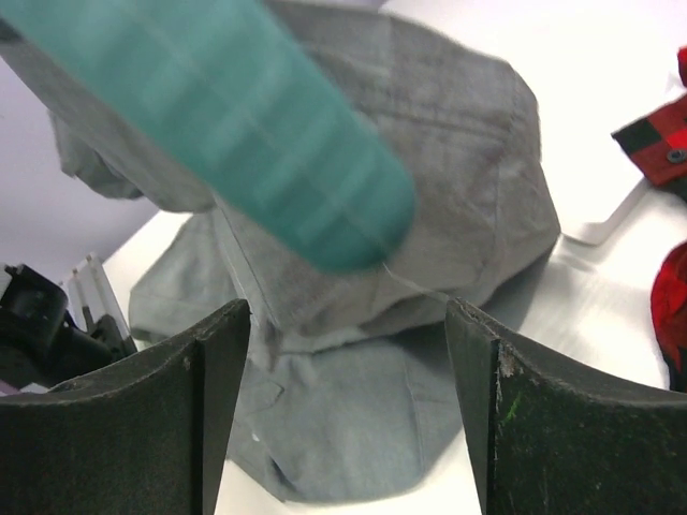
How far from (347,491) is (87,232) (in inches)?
23.96

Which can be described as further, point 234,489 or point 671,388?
point 234,489

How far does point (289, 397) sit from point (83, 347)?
0.257 metres

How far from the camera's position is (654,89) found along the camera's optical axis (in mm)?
360

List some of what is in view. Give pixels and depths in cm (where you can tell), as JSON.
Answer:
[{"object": "shirt", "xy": [440, 204]}, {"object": "desk", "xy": [612, 290], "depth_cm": 27.5}]

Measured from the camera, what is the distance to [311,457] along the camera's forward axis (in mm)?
293

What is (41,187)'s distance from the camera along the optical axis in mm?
605

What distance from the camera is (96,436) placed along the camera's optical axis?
0.060 m

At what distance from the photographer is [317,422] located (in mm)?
309

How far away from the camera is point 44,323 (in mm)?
388

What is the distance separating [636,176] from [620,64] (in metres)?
0.171

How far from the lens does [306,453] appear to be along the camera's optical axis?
0.296m

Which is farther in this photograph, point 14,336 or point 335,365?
point 14,336

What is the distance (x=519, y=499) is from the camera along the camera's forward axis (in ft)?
0.287

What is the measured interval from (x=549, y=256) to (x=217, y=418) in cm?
27.0

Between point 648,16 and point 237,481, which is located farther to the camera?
point 648,16

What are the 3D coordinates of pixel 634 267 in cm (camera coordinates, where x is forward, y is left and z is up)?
(27.7, -18.9, -0.3)

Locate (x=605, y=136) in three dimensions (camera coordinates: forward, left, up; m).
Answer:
(0.351, -0.215, 0.106)
